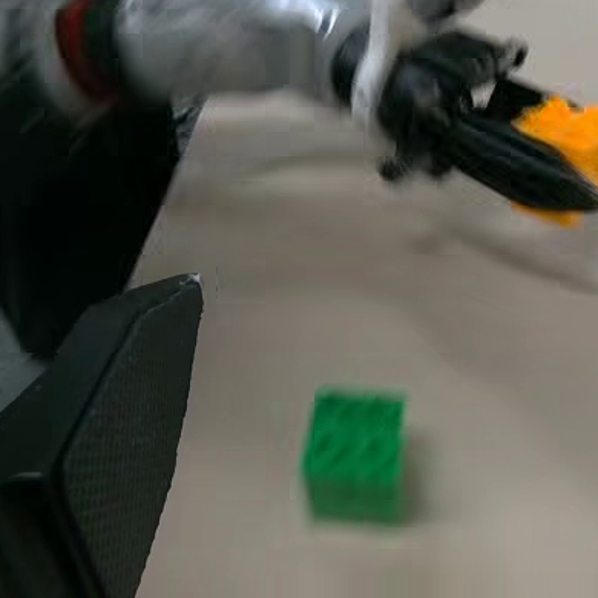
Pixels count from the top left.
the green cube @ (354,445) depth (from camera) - 18.8 centimetres
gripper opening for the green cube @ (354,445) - 3.0 centimetres
